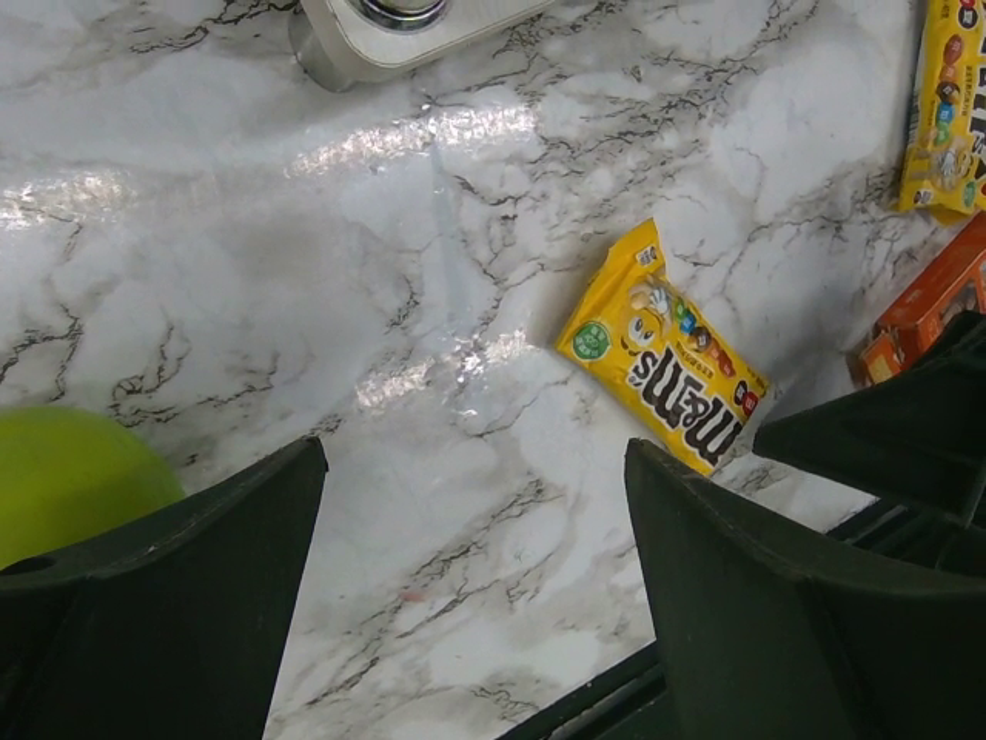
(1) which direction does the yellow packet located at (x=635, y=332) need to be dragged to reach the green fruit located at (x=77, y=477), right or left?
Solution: Left
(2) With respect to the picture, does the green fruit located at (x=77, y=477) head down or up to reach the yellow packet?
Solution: Up
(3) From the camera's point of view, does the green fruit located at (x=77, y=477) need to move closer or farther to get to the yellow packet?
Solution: Farther
